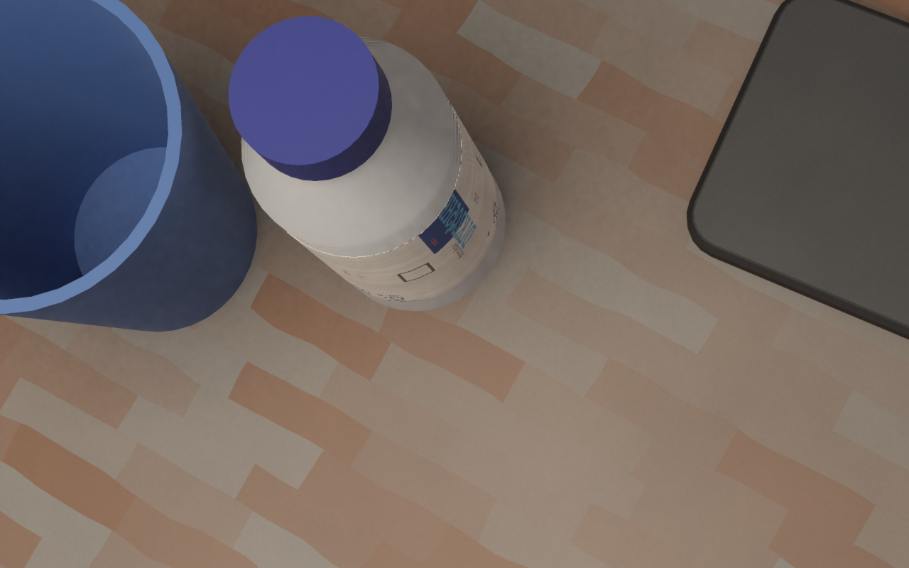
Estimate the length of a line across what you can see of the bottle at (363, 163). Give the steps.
Physical size ~ 4.5 cm
Opposite edges: (291, 235), (440, 87)
Apparent size = sqrt((440 - 291)**2 + (235 - 87)**2) = 210 px
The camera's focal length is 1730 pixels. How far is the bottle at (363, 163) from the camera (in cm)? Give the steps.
Depth = focal length * physical size / apparent size = 1730 * 4.5 / 210 = 37.1 cm
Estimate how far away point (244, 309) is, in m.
0.46
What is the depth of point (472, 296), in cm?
44.9
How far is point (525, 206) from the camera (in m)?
0.45
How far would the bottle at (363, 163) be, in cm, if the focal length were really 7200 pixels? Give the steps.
Depth = focal length * physical size / apparent size = 7200 * 4.5 / 210 = 154.3 cm
